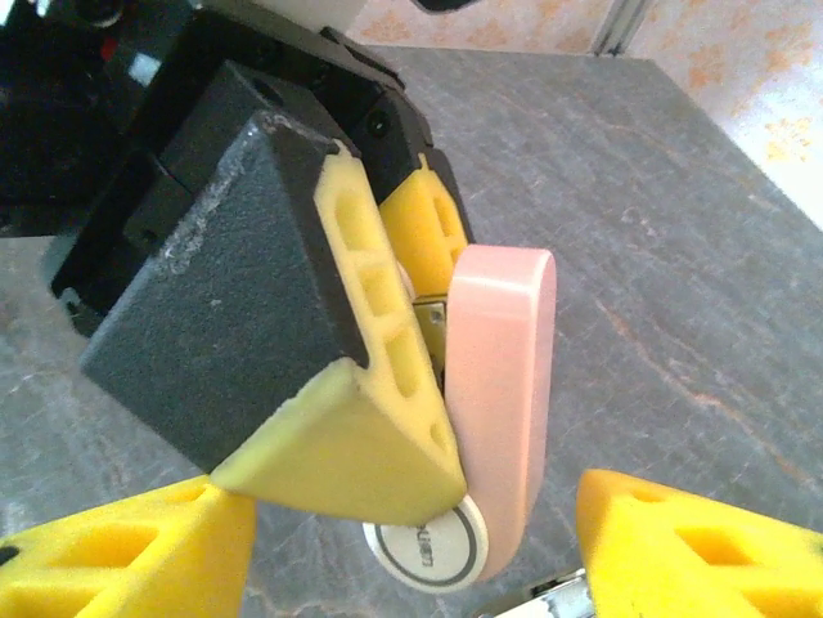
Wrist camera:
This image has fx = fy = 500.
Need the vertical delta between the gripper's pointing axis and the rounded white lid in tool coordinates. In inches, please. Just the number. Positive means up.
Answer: -0.5
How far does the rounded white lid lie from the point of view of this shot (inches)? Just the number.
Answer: 3.7
